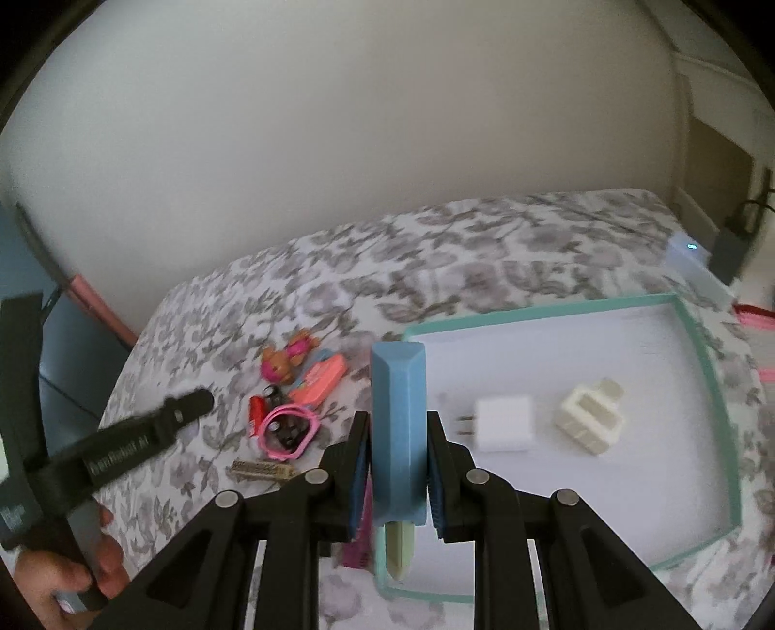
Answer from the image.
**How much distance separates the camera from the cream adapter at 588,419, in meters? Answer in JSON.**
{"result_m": 0.17}

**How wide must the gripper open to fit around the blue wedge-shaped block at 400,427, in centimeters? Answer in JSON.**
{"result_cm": 2}

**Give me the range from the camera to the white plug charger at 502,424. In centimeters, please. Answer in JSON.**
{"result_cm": 20}

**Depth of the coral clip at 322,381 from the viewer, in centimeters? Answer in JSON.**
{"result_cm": 29}

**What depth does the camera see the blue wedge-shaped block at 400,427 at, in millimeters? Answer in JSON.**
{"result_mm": 92}

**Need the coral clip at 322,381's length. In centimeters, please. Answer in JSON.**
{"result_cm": 7}

